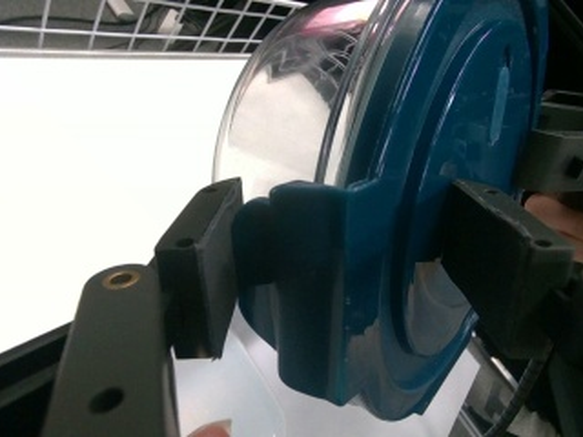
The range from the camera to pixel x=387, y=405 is 12.4 cm.
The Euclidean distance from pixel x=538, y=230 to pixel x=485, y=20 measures 6.3 cm.
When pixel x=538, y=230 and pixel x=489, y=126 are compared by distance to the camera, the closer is pixel x=538, y=230.
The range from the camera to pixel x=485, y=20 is 10.4 cm.
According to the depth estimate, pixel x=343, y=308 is 8.8 cm from the camera.
